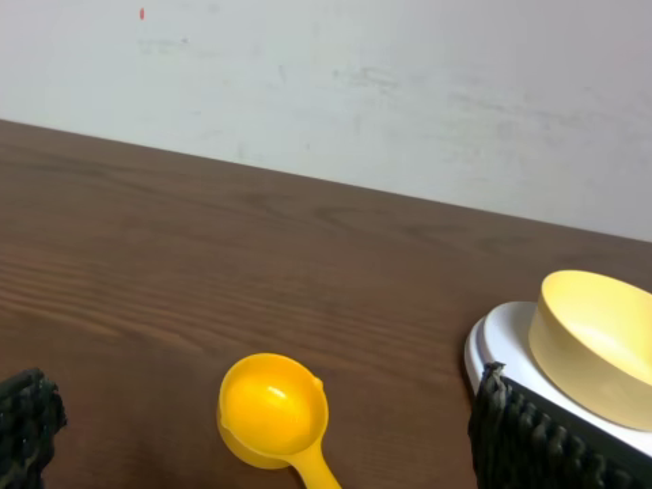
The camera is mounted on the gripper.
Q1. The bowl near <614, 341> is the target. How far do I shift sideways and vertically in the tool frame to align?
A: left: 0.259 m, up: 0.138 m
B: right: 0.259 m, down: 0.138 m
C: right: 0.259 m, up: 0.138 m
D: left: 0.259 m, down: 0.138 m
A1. B

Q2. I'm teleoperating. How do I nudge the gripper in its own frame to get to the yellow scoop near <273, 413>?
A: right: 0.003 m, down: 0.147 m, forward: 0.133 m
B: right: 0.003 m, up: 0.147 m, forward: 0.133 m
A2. A

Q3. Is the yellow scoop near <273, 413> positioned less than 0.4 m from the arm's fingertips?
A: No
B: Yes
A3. B

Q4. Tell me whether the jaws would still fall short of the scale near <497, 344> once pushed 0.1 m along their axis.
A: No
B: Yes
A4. B

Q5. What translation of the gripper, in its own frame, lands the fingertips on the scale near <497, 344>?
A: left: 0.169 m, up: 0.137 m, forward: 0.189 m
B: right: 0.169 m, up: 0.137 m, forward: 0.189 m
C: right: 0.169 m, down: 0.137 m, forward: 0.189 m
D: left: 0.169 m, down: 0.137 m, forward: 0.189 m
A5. C

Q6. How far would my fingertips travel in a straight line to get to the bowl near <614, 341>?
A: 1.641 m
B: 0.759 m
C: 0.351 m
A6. C

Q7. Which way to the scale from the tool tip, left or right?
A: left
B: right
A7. B

